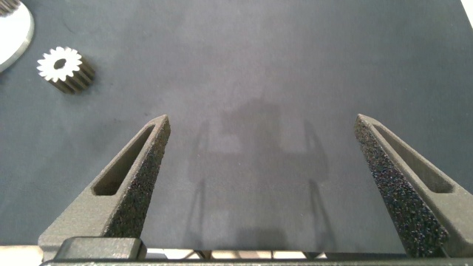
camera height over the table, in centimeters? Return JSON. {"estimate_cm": 22.5}
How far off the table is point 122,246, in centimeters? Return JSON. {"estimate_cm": 15.8}
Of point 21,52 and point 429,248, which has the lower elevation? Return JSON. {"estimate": "point 21,52"}
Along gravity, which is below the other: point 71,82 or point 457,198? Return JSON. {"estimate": "point 71,82"}
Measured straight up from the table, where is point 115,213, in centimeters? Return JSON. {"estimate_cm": 15.1}
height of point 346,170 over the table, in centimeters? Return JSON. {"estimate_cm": 0.0}
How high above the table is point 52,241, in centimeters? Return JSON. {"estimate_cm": 15.7}
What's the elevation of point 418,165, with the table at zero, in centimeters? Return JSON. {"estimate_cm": 13.6}
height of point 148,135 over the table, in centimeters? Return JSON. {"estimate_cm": 12.7}
